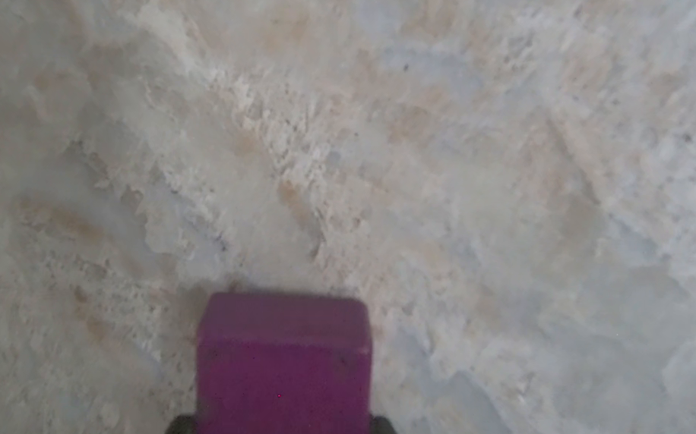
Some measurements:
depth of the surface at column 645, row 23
From the lens, the surface at column 645, row 23 is about 3.1 in away.

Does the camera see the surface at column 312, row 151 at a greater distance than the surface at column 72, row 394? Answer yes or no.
No

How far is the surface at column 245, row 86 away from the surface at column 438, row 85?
Taking depth into account, the surface at column 245, row 86 and the surface at column 438, row 85 are 1.3 in apart.

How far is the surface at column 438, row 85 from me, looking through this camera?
The estimated depth of the surface at column 438, row 85 from the camera is 3.3 in.

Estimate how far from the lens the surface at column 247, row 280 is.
From the viewpoint of this photo, the surface at column 247, row 280 is 3.8 in away.

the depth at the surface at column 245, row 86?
From the viewpoint of this photo, the surface at column 245, row 86 is 3.3 in away.

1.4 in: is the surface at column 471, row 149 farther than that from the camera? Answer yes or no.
Yes

